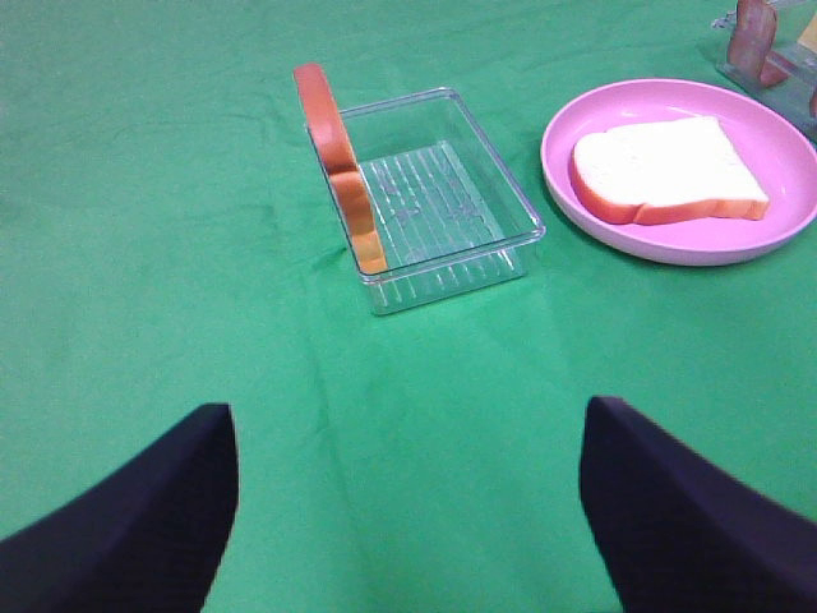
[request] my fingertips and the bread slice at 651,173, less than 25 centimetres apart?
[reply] No
